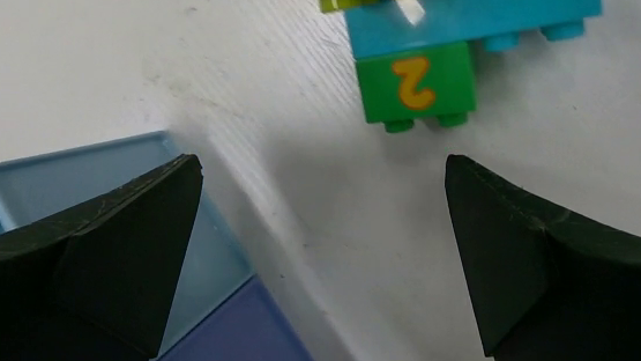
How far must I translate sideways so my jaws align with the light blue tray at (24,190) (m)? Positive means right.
-0.090
